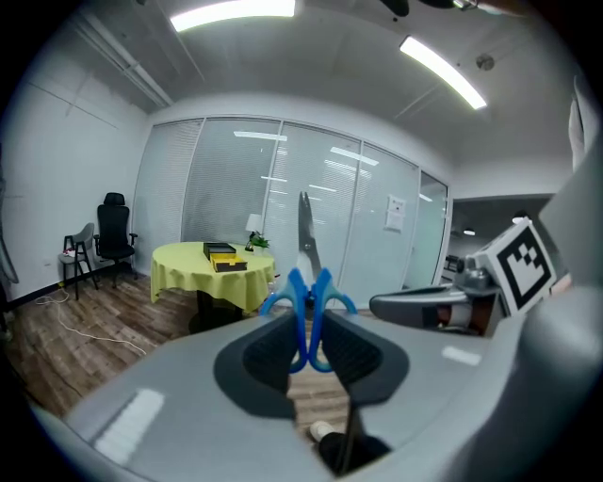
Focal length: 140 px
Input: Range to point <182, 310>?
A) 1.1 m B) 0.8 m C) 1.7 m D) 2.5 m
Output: A)
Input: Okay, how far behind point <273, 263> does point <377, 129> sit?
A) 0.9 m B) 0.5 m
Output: B)
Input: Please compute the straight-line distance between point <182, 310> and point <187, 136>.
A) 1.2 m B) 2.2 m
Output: B)
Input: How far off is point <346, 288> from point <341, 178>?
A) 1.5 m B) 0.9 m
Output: A)
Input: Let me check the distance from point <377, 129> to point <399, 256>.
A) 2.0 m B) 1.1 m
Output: A)
